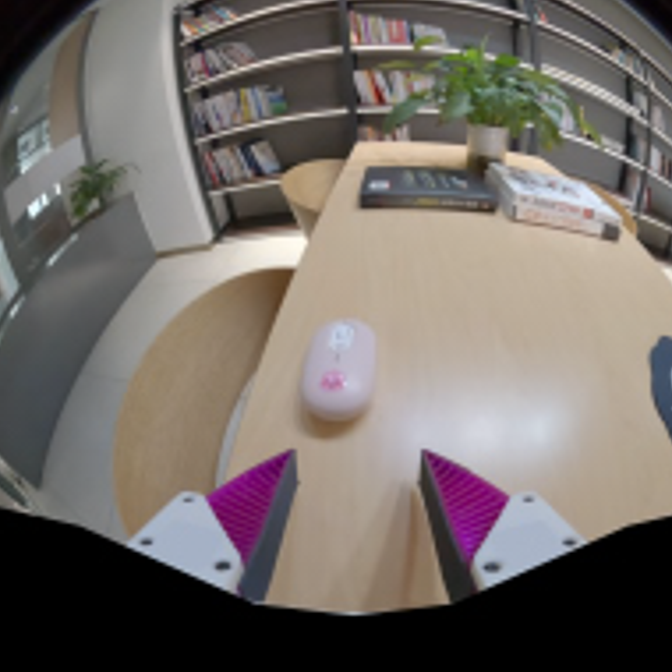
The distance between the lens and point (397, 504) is 18.8 centimetres.
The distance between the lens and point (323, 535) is 17.9 centimetres.
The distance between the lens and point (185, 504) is 9.4 centimetres.
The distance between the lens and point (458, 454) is 20.6 centimetres.
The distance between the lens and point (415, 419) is 23.2 centimetres.
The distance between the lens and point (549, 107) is 35.6 centimetres.
